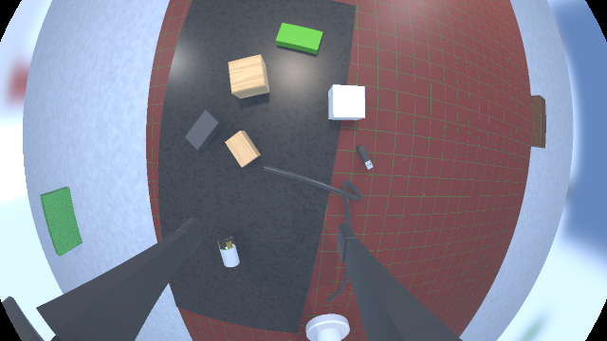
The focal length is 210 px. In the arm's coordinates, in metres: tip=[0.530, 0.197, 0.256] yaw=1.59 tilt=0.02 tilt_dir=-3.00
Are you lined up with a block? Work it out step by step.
Block: pixel (242, 148)
Spot straight below the gripper: (283, 180)
Error right in the image ≈ -0.052 m
Error up in the image ≈ 0.046 m
Image right, in the arm's axes = (cos(yaw), sin(yaw)) = (cos(1.59), sin(1.59)) = (-0.019, 1.000)
Image up, in the arm's axes = (-sin(yaw), cos(yaw)) = (-1.000, -0.019)
Move = error right * image right + error up * image up = -0.052 * (-0.019, 1.000) + 0.046 * (-1.000, -0.019) = (-0.045, -0.053) m
Goal = tip + move = (0.530, 0.197) + (-0.045, -0.053) = (0.485, 0.144) m
Length of the move = sqrt((-0.045)^2 + (-0.053)^2) = 0.070 m
Lined up (within 0.02 m)? 0.070 >= 0.02, so no
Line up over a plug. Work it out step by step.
Plug: pixel (364, 156)
Spot straight below the gripper: (283, 180)
Error right in the image ≈ 0.111 m
Error up in the image ≈ 0.036 m
Image right, in the arm's axes = (cos(yaw), sin(yaw)) = (cos(1.59), sin(1.59)) = (-0.019, 1.000)
Image up, in the arm's axes = (-sin(yaw), cos(yaw)) = (-1.000, -0.019)
Move = error right * image right + error up * image up = 0.111 * (-0.019, 1.000) + 0.036 * (-1.000, -0.019) = (-0.038, 0.110) m
Goal = tip + move = (0.530, 0.197) + (-0.038, 0.110) = (0.492, 0.307) m
Length of the move = sqrt((-0.038)^2 + 0.110^2) = 0.116 m
Lined up to begin with (within 0.02 m)? 0.116 >= 0.02, so no
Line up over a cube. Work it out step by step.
Cube: pixel (346, 102)
Spot straight below the gripper: (283, 180)
Error right in the image ≈ 0.077 m
Error up in the image ≈ 0.104 m
Image right, in the arm's axes = (cos(yaw), sin(yaw)) = (cos(1.59), sin(1.59)) = (-0.019, 1.000)
Image up, in the arm's axes = (-sin(yaw), cos(yaw)) = (-1.000, -0.019)
Move = error right * image right + error up * image up = 0.077 * (-0.019, 1.000) + 0.104 * (-1.000, -0.019) = (-0.105, 0.075) m
Goal = tip + move = (0.530, 0.197) + (-0.105, 0.075) = (0.425, 0.272) m
Length of the move = sqrt((-0.105)^2 + 0.075^2) = 0.129 m
Lined up to begin with (within 0.02 m)? 0.129 >= 0.02, so no
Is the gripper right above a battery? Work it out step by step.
Battery: pixel (228, 249)
Spot straight below the gripper: (283, 180)
Error right in the image ≈ -0.084 m
Error up in the image ≈ -0.103 m
Image right, in the arm's axes = (cos(yaw), sin(yaw)) = (cos(1.59), sin(1.59)) = (-0.019, 1.000)
Image up, in the arm's axes = (-sin(yaw), cos(yaw)) = (-1.000, -0.019)
Move = error right * image right + error up * image up = -0.084 * (-0.019, 1.000) + (-0.103) * (-1.000, -0.019) = (0.105, -0.082) m
Goal = tip + move = (0.530, 0.197) + (0.105, -0.082) = (0.635, 0.115) m
Length of the move = sqrt(0.105^2 + (-0.082)^2) = 0.133 m
Lined up (within 0.02 m)? 0.133 >= 0.02, so no
